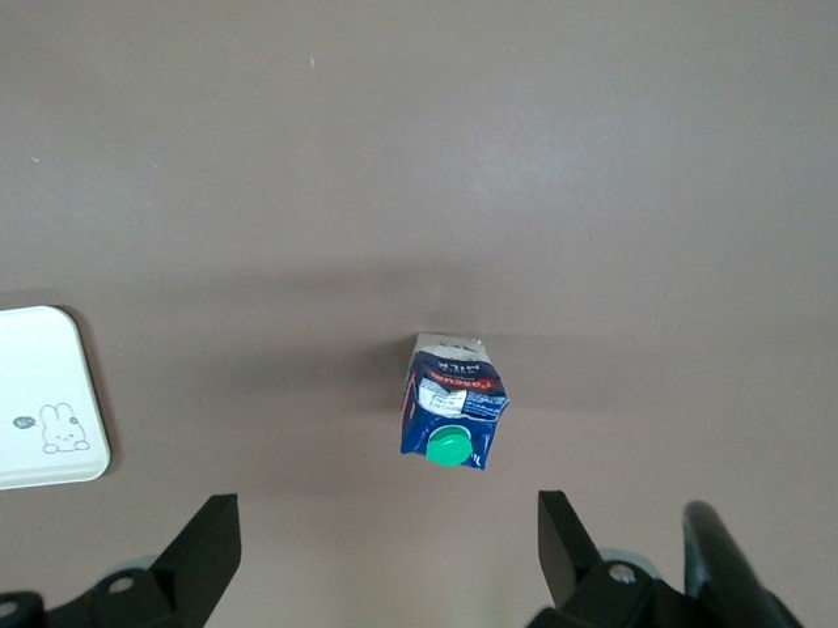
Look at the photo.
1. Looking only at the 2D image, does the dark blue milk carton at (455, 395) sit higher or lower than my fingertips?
higher
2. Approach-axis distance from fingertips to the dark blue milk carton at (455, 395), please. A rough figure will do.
21 centimetres
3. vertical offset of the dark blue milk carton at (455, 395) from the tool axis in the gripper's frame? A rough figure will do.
down by 2 centimetres
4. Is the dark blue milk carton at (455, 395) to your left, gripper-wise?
no
